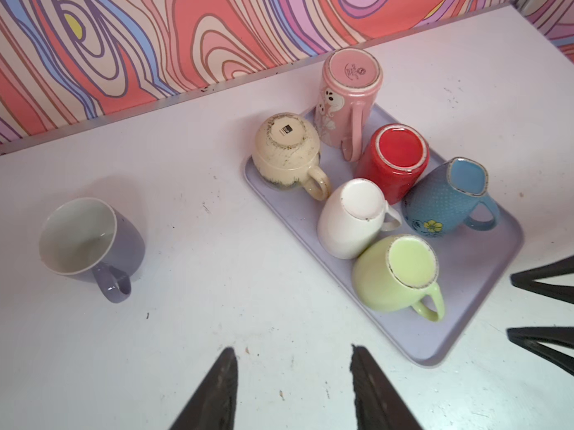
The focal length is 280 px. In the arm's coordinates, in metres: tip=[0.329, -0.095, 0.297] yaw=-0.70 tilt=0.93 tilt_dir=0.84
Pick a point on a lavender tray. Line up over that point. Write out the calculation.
Lavender tray: at (474, 272)
Going straight down, the gripper lands at: (282, 359)
Gap right in the picture: about 0.278 m
Gap up in the picture: about 0.100 m
Picture right, in the arm's axes = (cos(yaw), sin(yaw)) = (cos(-0.70), sin(-0.70)) = (0.765, -0.644)
Picture up, in the arm's axes = (-sin(yaw), cos(yaw)) = (0.644, 0.765)
Move = gap right * picture right + gap up * picture up = 0.278 * (0.765, -0.644) + 0.100 * (0.644, 0.765) = (0.277, -0.103) m
Goal = tip + move = (0.329, -0.095) + (0.277, -0.103) = (0.606, -0.198) m
Length of the move = sqrt(0.277^2 + (-0.103)^2) = 0.296 m
Lined up to begin with (within 0.02 m)? 0.296 >= 0.02, so no
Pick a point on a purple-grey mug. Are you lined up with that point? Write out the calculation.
Purple-grey mug: at (88, 239)
Going straight down, the gripper lands at: (282, 359)
Gap right in the picture: about -0.266 m
Gap up in the picture: about 0.138 m
Picture right, in the arm's axes = (cos(yaw), sin(yaw)) = (cos(-0.70), sin(-0.70)) = (0.765, -0.644)
Picture up, in the arm's axes = (-sin(yaw), cos(yaw)) = (0.644, 0.765)
Move = gap right * picture right + gap up * picture up = -0.266 * (0.765, -0.644) + 0.138 * (0.644, 0.765) = (-0.115, 0.277) m
Goal = tip + move = (0.329, -0.095) + (-0.115, 0.277) = (0.214, 0.182) m
Length of the move = sqrt((-0.115)^2 + 0.277^2) = 0.300 m
Lined up (within 0.02 m)? 0.300 >= 0.02, so no
